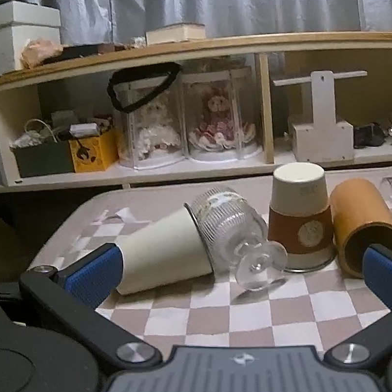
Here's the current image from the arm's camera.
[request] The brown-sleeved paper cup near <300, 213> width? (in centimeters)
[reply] It measures about 6.8 cm.
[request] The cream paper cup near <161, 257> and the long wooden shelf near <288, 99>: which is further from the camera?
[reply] The long wooden shelf.
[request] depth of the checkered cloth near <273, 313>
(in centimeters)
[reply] I'd say 32.5 cm.
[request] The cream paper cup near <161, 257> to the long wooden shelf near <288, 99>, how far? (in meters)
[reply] It comes to 0.661 m.
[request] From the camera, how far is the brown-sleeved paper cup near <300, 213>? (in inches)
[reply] It's roughly 14.6 in from the lens.
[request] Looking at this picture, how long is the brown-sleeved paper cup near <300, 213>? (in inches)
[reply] Roughly 4.7 in.
